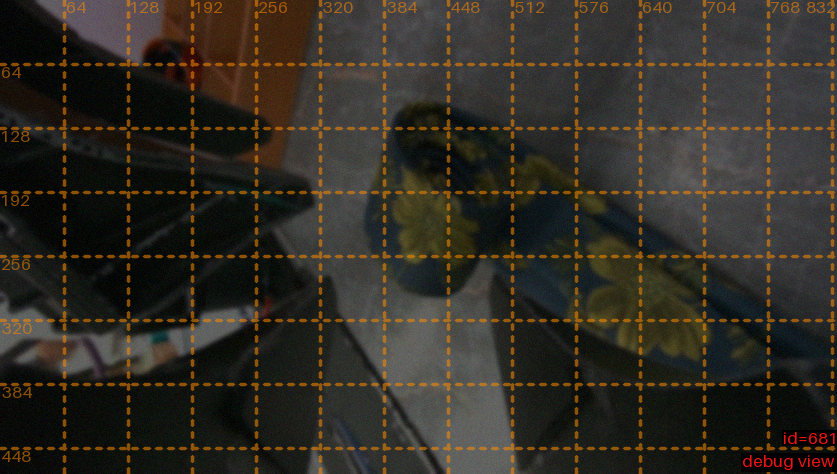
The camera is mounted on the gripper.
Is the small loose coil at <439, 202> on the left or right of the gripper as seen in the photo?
right
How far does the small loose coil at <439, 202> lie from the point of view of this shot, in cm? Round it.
16
